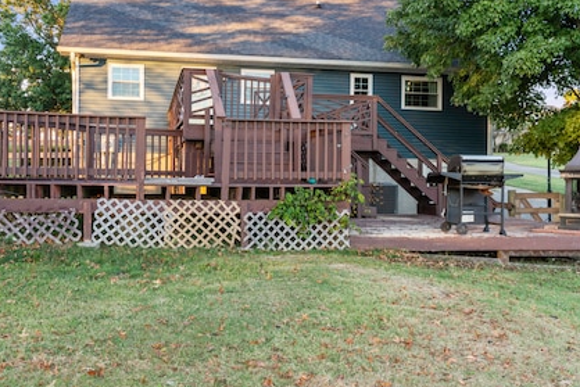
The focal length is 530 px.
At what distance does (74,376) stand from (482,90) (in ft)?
33.6

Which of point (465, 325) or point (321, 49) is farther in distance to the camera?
point (321, 49)

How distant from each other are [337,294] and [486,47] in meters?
6.85

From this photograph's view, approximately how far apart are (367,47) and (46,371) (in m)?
13.0

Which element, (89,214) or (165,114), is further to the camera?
(165,114)

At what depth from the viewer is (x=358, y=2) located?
59.4 feet

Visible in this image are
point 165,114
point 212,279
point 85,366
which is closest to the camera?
point 85,366

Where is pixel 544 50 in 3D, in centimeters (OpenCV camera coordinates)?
(457, -259, 983)

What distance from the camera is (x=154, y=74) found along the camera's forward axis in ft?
44.5

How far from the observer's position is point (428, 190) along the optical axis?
12202 mm

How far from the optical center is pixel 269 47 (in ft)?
46.4

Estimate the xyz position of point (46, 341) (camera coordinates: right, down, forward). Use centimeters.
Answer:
(-192, 117, 403)

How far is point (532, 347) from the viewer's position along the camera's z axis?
15.5ft

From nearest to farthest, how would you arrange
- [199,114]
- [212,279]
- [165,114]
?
[212,279]
[199,114]
[165,114]

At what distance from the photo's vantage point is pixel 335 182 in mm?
8493

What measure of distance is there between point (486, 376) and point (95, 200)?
6.02 metres

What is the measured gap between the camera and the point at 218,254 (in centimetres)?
751

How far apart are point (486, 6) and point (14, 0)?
25.0 metres

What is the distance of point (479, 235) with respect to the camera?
893 centimetres

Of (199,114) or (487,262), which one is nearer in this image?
(487,262)

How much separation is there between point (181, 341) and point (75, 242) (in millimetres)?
4318

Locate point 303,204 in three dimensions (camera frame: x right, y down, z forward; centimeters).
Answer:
(19, 17, 823)

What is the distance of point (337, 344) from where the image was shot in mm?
4383
